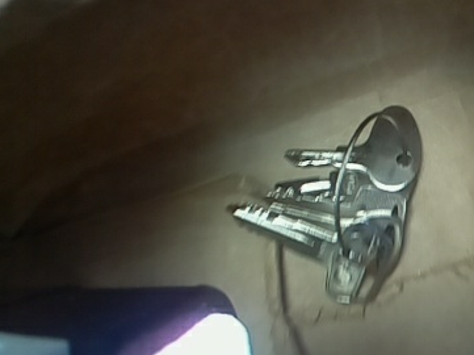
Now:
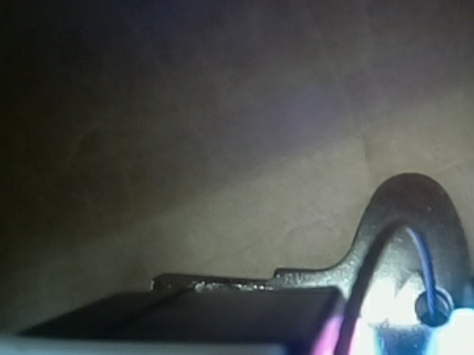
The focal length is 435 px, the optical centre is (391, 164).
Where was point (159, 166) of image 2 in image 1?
[290, 101]
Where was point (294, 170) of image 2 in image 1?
[347, 105]
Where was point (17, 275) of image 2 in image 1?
[227, 147]
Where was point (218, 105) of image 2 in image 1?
[316, 76]
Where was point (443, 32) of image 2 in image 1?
[415, 43]
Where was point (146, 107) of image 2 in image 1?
[287, 76]
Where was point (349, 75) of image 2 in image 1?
[372, 63]
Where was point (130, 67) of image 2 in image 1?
[283, 59]
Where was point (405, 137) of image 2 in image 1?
[397, 91]
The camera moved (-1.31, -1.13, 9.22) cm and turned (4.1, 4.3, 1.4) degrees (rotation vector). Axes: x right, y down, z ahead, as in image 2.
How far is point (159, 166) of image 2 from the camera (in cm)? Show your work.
Match in image 1: (290, 101)
Lens distortion: too large to triangulate
Estimated depth: about 6.8 cm
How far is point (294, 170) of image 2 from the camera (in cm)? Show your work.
Match in image 1: (347, 105)
Lens distortion: small
With the camera's turn undone = (347, 105) rotated by (-4.1, -4.3, -1.4) degrees = (313, 137)
Parallax in y = 137 - 170 = -33 px
Pixels from centre = 137 - 164 = -27 px
Depth = (focal length * move down - pixels from centre * move ahead) / parallax = (435 * (-1.13) - (-27) * 9.22) / (-33) = (-491.55 - (-248.94)) / (-33) = -242.61 / (-33) = 7.4 cm
